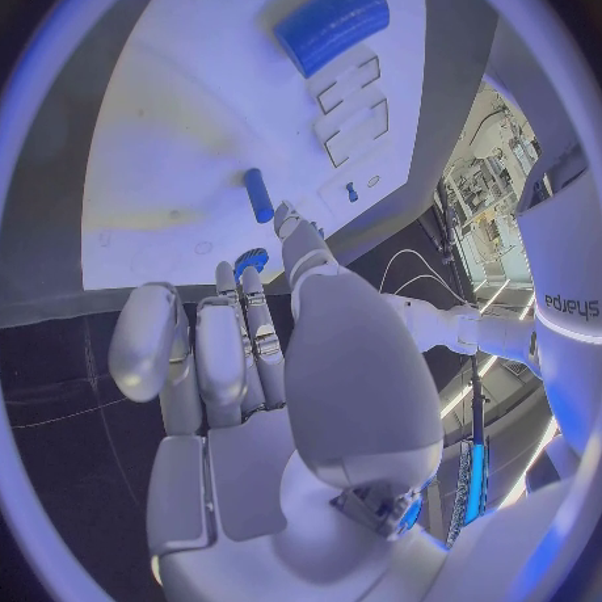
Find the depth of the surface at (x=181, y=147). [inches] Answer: 4 inches from the camera.
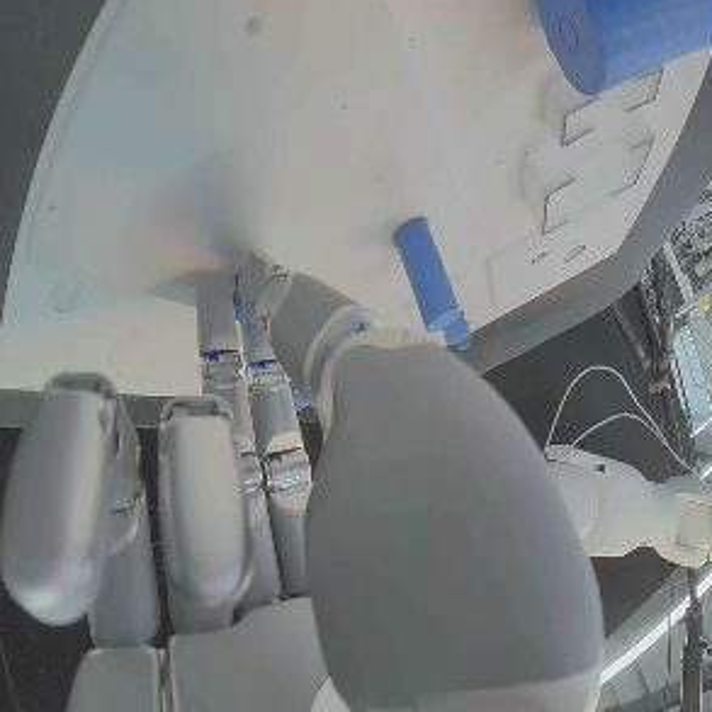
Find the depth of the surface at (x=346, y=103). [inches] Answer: 4 inches from the camera.
